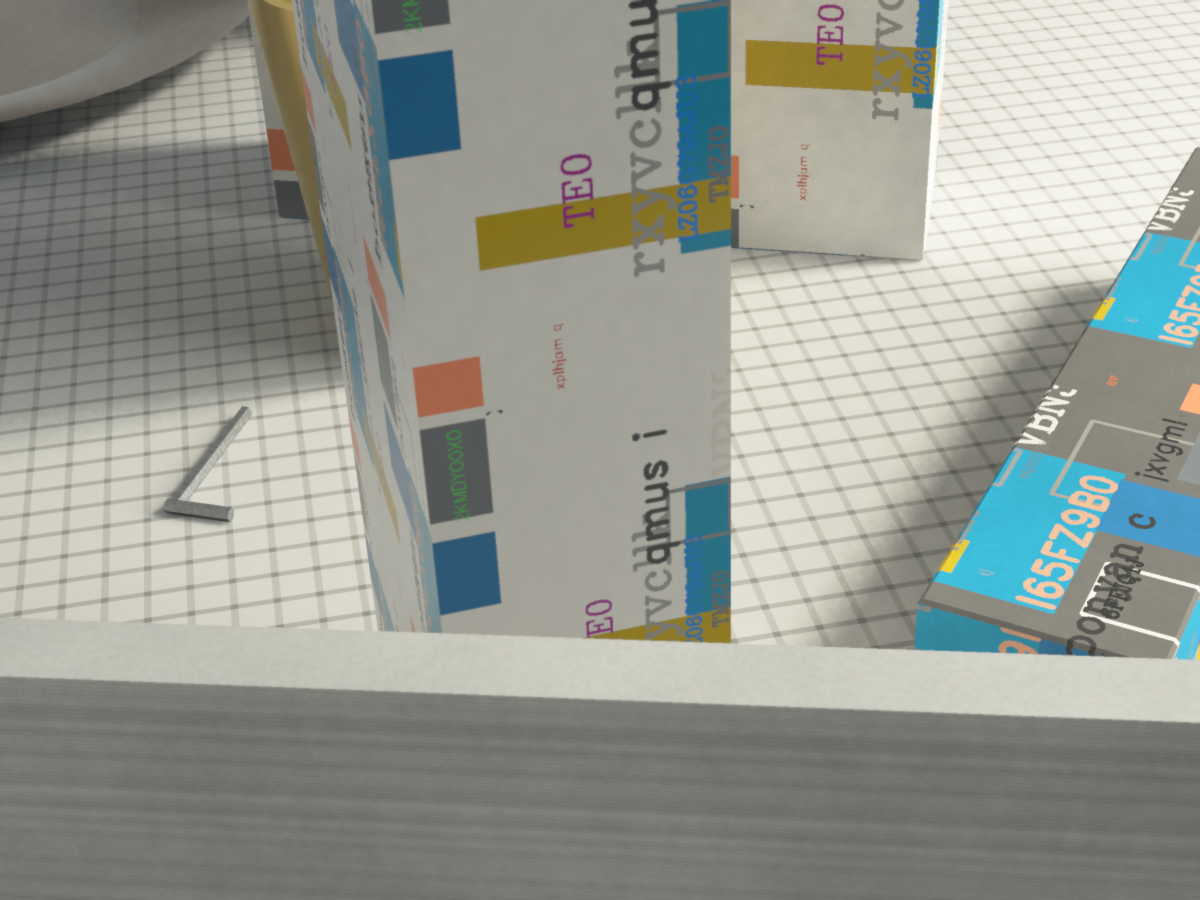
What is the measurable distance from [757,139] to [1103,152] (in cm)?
12.5

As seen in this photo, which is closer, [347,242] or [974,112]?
[347,242]

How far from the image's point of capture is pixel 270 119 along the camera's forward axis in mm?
540

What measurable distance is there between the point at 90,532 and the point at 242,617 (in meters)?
0.051

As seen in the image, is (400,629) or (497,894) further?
(400,629)

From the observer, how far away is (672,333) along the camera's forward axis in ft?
0.779

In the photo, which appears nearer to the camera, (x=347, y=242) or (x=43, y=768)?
(x=43, y=768)

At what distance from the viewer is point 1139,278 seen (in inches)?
17.10

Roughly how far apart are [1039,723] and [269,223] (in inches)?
15.57

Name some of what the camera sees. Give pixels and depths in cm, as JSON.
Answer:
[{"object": "box", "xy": [1097, 482], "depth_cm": 37.1}]

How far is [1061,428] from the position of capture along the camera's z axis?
1.267ft

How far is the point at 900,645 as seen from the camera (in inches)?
15.44

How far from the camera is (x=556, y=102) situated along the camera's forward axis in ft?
0.709

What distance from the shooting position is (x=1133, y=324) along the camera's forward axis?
0.418m

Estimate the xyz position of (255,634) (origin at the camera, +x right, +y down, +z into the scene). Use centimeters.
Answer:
(-3.9, 2.1, 21.5)

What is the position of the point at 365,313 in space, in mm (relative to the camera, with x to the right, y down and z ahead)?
(-34, -20, 276)

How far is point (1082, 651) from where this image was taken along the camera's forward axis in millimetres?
332

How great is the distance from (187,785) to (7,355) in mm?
309
